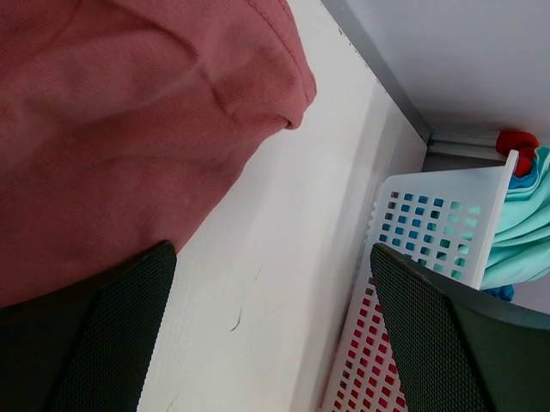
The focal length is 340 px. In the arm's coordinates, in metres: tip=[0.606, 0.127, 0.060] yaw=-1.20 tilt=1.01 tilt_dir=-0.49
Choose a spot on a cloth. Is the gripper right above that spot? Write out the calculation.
Cloth: pixel (140, 103)
Spot straight below the gripper: (212, 226)
Gap right in the picture ≈ -0.042 m
Gap up in the picture ≈ 0.061 m
Picture right, in the arm's axes = (cos(yaw), sin(yaw)) = (cos(-1.20), sin(-1.20)) = (0.362, -0.932)
Picture up, in the arm's axes = (-sin(yaw), cos(yaw)) = (0.932, 0.362)
Move = gap right × picture right + gap up × picture up = -0.042 × (0.362, -0.932) + 0.061 × (0.932, 0.362) = (0.042, 0.061) m
Goal = tip + move = (0.606, 0.127) + (0.042, 0.061) = (0.648, 0.188) m
Length of the move = √(0.042² + 0.061²) = 0.074 m
Lined up (within 0.02 m)? 0.074 ≥ 0.02, so no
